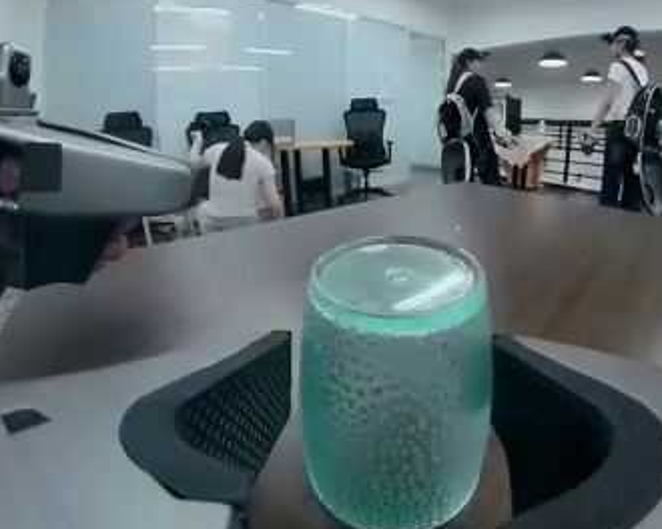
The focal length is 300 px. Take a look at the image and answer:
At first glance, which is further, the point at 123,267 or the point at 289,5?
the point at 289,5

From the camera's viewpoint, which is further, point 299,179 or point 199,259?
point 299,179

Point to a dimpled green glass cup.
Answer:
(396, 391)

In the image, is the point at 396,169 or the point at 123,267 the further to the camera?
the point at 396,169

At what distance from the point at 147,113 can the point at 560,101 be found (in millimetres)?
6569

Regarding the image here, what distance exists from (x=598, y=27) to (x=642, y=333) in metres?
4.413

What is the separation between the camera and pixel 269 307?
0.276 m

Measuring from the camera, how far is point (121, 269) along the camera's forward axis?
1.126 feet

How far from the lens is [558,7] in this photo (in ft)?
7.322

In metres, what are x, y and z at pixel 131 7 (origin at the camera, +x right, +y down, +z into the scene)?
(-2.064, -2.243, 2.050)

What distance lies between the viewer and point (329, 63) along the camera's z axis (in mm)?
3130

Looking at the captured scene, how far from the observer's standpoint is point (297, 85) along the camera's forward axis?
308.6cm

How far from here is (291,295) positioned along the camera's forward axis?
11.45 inches

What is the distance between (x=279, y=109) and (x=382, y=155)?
1.273 metres

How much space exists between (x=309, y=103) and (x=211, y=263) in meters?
3.419

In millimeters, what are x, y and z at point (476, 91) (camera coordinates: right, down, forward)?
(1074, -1279, 1840)

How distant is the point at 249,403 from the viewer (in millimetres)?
89

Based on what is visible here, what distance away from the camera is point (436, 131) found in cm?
430.3
